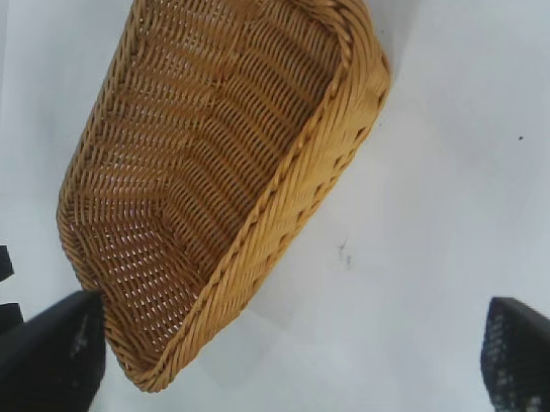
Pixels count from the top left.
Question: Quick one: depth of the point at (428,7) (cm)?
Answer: around 31.2cm

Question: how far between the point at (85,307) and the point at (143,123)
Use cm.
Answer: around 31.2cm

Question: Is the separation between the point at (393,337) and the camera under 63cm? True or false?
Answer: true

